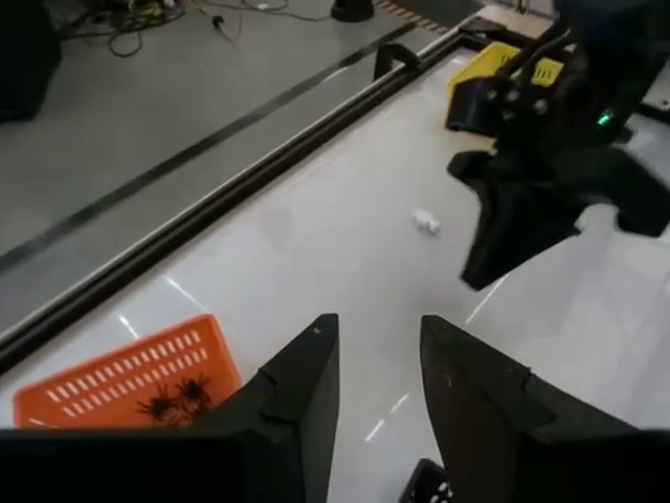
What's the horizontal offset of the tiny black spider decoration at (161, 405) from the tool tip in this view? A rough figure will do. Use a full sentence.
Seen from the wrist camera, the tiny black spider decoration at (161, 405) is offset from the fingertips by 6 in to the left.

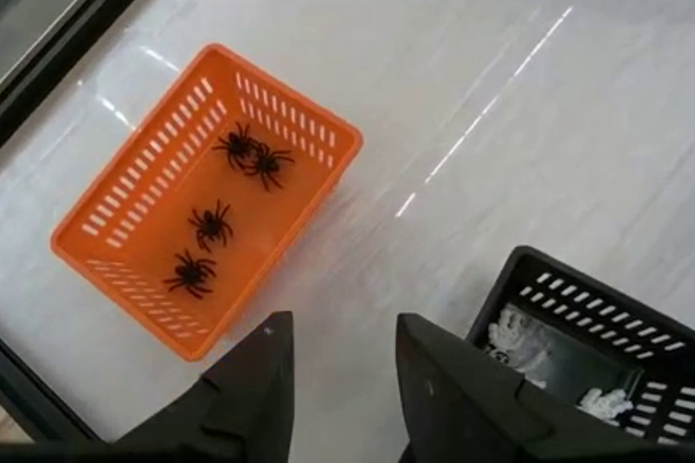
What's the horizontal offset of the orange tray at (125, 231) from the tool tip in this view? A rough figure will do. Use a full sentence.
Seen from the wrist camera, the orange tray at (125, 231) is offset from the fingertips by 5 in to the left.

